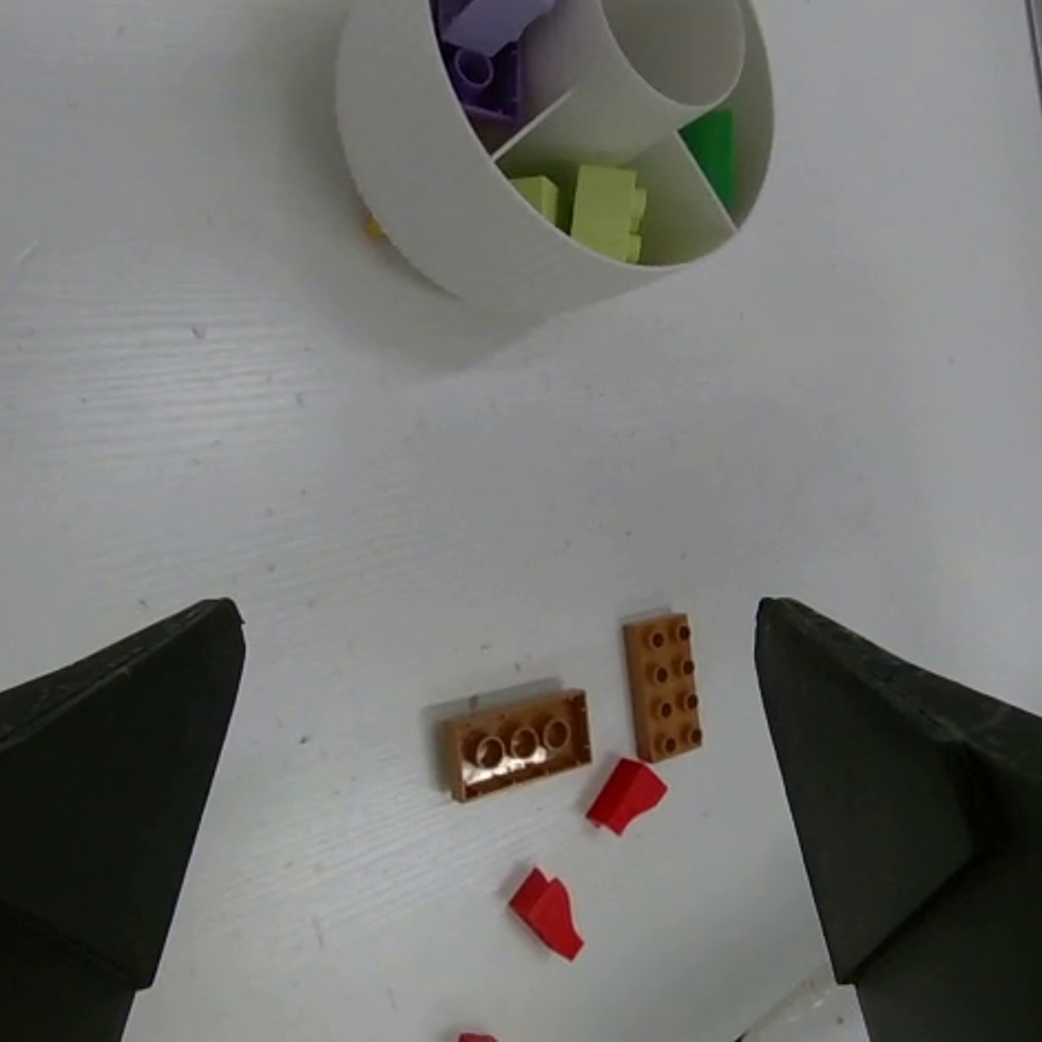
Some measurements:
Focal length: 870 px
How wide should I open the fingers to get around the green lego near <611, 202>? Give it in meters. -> 0.024 meters, roughly.
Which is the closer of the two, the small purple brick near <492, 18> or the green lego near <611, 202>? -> The closer one is the small purple brick.
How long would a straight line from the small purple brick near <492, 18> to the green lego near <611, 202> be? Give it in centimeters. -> It's about 6.9 centimeters.
